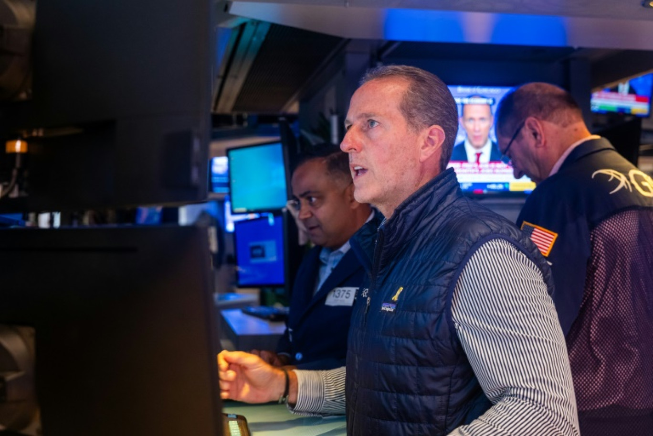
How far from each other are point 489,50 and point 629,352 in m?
2.00

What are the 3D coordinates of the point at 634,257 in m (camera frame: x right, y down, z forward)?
(1.01, 0.13, 2.18)

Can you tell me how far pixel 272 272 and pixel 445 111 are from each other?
2840 mm

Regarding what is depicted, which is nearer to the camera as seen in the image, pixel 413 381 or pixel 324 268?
pixel 413 381

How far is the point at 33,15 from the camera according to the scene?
2.91ft

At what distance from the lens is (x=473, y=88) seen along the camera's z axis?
3639 mm

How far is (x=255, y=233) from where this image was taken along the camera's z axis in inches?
175

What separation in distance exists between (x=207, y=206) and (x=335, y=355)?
27.5ft

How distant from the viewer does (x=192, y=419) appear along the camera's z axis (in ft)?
2.61

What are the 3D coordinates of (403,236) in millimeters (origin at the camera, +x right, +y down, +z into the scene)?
(175, 43, 1509)

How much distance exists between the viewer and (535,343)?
121 centimetres

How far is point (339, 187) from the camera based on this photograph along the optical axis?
104 inches

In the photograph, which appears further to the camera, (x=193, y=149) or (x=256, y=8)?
(x=256, y=8)

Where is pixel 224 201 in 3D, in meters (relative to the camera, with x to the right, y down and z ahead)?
(-1.33, -0.21, 8.58)

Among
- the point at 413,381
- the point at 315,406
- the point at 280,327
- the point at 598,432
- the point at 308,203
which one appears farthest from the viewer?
the point at 280,327

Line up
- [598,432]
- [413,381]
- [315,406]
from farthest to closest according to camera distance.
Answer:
1. [598,432]
2. [315,406]
3. [413,381]

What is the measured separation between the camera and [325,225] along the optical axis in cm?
260

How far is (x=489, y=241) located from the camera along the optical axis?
1310 millimetres

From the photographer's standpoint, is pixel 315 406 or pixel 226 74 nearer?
pixel 315 406

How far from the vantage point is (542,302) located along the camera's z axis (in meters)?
1.28

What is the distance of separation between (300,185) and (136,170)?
6.25 feet

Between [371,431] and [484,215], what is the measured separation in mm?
517

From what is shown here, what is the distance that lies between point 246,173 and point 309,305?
2095 millimetres
